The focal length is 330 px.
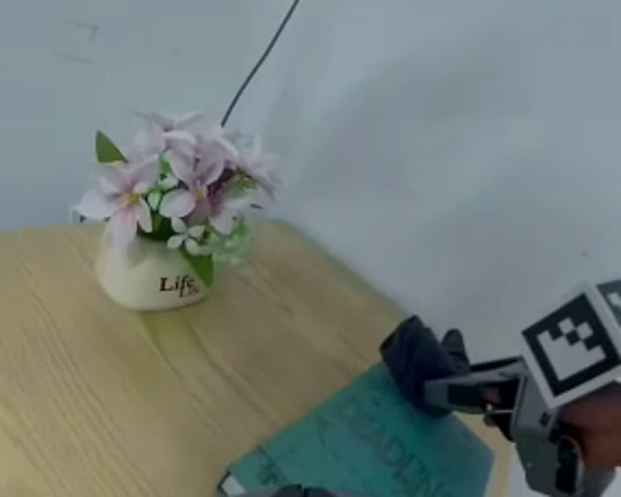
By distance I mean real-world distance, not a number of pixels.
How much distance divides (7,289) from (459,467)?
1.547 ft

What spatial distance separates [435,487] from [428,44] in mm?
675

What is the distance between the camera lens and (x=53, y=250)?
12.90 inches

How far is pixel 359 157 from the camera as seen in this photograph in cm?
66.0

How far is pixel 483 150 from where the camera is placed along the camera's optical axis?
52.3 cm

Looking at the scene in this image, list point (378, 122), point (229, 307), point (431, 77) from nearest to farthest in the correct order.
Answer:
1. point (229, 307)
2. point (431, 77)
3. point (378, 122)

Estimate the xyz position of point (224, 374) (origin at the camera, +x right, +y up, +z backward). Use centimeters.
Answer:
(-8.1, -11.5, -28.2)

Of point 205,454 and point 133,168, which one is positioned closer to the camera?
point 205,454

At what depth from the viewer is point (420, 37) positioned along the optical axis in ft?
1.87

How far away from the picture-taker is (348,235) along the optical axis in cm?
68.1

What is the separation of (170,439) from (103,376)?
0.08 meters

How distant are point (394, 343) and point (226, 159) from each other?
0.23m

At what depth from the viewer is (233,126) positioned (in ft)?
2.16

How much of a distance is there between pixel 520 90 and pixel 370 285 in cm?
43.4

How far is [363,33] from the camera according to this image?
0.63 meters

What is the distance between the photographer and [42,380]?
19.2cm

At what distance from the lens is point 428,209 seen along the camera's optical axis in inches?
22.97

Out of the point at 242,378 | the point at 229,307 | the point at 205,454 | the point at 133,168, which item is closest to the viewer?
the point at 205,454

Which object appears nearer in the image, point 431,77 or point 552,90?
point 552,90

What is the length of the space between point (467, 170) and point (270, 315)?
0.41 meters

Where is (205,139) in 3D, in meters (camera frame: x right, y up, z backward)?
(-0.086, 0.092, -0.269)

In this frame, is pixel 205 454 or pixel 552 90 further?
pixel 552 90

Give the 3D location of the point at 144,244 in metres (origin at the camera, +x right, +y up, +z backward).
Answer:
(-0.150, 0.008, -0.282)
